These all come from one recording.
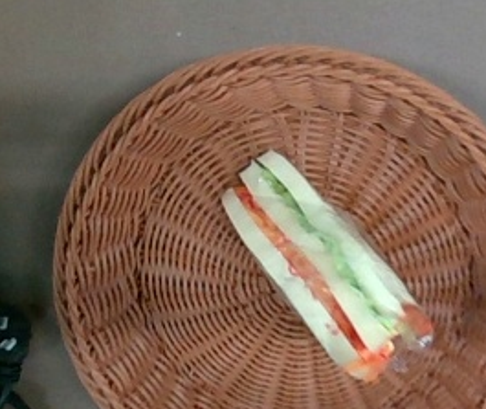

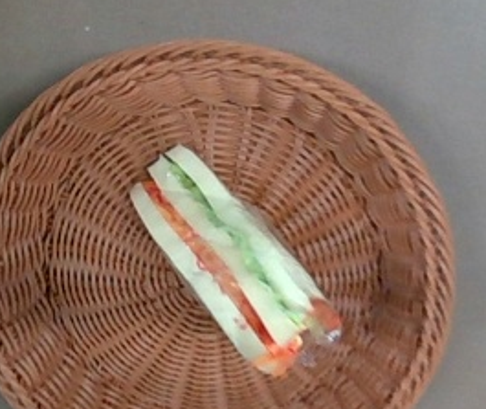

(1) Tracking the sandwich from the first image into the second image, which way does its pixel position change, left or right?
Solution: Left.
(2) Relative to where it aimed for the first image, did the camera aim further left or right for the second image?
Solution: Right.
